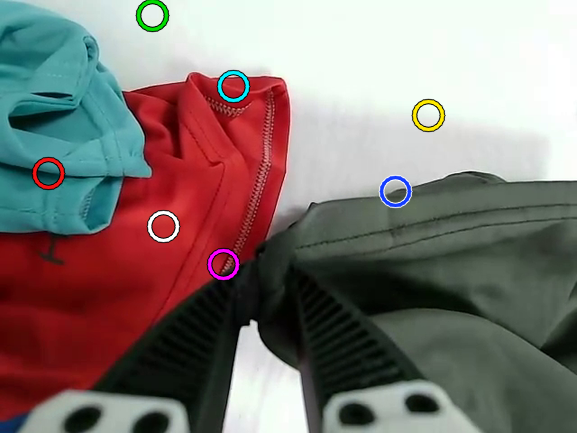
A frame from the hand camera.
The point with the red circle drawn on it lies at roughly 18.3 centimetres from the camera.
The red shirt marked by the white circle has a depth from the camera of 20.7 centimetres.
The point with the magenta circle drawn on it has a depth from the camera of 22.8 centimetres.
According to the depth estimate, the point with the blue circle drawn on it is 25.2 centimetres from the camera.
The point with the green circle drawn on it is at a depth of 25.6 centimetres.
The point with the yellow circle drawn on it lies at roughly 25.3 centimetres from the camera.
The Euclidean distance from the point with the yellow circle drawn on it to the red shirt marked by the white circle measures 17.1 centimetres.
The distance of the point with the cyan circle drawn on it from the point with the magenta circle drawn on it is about 10.5 centimetres.
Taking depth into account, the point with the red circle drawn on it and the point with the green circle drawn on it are 13.0 centimetres apart.
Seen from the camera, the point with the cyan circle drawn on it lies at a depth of 24.0 centimetres.
